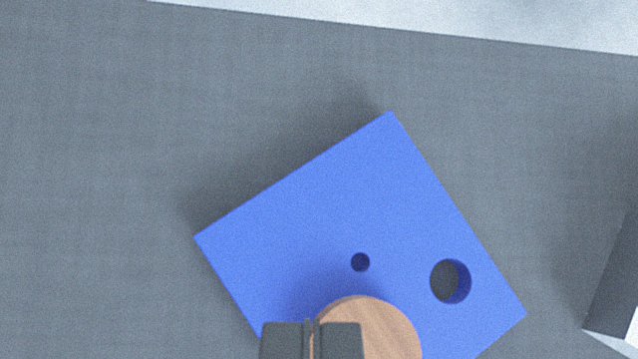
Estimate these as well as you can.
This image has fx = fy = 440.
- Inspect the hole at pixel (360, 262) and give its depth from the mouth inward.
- about 12mm
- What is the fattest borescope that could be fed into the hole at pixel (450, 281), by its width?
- about 22mm
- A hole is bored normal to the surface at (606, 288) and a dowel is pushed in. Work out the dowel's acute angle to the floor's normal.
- about 90 deg
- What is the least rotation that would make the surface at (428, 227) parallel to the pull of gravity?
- about 90 deg
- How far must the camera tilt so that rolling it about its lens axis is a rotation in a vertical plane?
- about 78 deg
